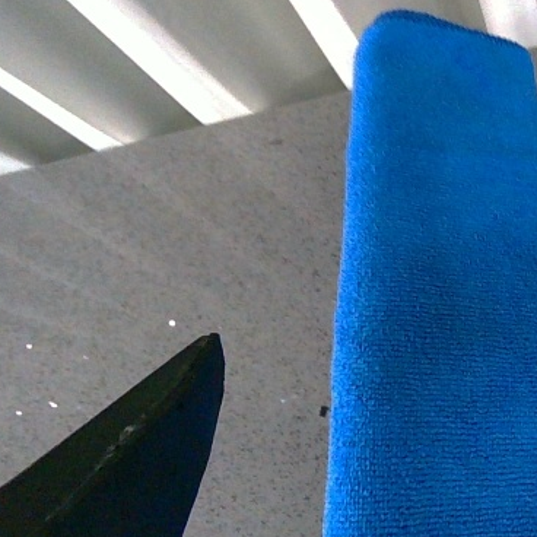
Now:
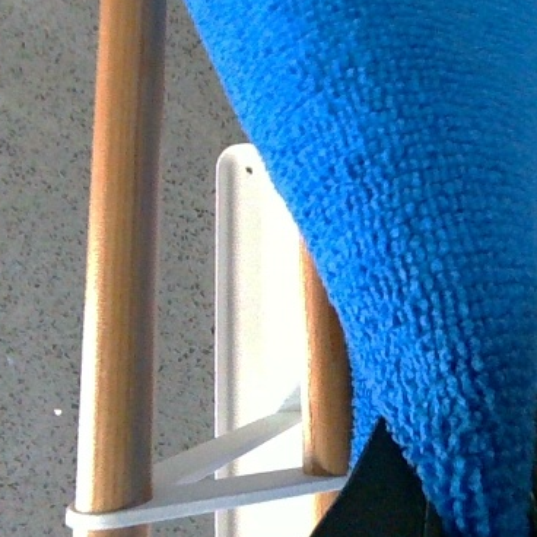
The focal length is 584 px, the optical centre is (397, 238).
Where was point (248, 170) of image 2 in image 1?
hidden
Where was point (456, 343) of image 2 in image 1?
moved
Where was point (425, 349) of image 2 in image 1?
moved
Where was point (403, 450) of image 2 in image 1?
on the gripper
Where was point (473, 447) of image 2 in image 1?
on the gripper
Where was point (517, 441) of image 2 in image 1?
on the gripper
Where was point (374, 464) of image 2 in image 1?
on the gripper
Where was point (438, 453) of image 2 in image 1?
on the gripper
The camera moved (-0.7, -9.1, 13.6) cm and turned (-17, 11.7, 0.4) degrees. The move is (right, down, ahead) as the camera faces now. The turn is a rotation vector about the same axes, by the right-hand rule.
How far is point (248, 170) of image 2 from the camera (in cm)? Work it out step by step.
In image 1: hidden, so can't triangulate
Depth ≈ 27.7 cm
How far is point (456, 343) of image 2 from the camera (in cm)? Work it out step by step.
In image 1: it moved, so can't triangulate
Depth ≈ 6.8 cm
